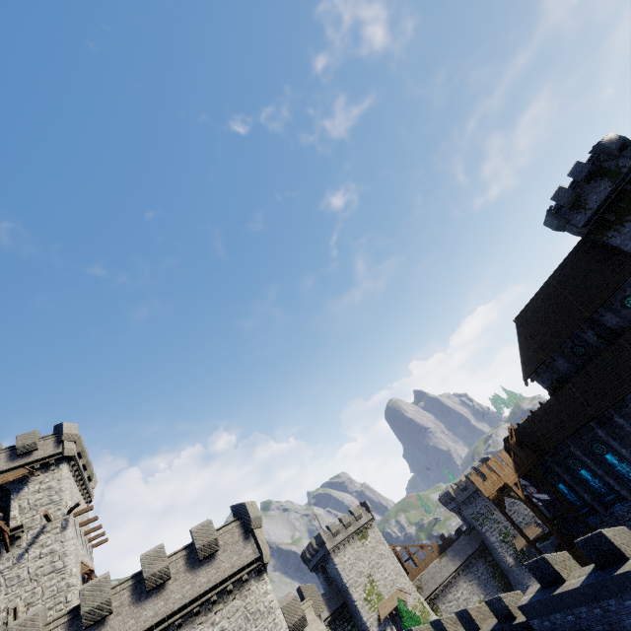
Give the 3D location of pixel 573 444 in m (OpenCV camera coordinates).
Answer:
(24.29, 12.12, 29.72)

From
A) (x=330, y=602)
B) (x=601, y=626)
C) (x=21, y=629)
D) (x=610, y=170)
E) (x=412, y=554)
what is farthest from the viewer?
(x=412, y=554)

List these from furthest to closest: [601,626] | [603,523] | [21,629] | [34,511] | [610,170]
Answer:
[603,523] → [610,170] → [34,511] → [21,629] → [601,626]

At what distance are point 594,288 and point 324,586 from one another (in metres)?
59.1

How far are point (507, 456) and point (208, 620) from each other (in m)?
28.1

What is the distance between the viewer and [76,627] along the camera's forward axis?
16.8 meters

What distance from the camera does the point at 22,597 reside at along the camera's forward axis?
20922 millimetres

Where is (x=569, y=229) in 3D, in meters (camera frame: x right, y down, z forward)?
(23.64, -8.03, 29.38)

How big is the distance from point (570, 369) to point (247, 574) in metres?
33.7

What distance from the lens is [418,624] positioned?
33281 millimetres

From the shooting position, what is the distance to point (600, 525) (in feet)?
94.1

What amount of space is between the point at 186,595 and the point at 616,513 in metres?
35.1

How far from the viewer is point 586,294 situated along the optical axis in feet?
98.1

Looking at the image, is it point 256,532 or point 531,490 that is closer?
point 256,532

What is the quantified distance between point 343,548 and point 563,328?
46.1 metres

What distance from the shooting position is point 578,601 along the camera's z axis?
11766mm

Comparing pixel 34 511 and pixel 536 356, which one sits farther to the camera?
pixel 536 356

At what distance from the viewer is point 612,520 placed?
28.0 meters

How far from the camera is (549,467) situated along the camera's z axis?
3194 centimetres

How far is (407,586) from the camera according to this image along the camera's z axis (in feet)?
162

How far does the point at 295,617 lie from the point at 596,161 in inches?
1693

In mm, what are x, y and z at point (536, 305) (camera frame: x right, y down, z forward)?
(24664, -1154, 35156)

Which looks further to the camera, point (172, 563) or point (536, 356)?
point (536, 356)
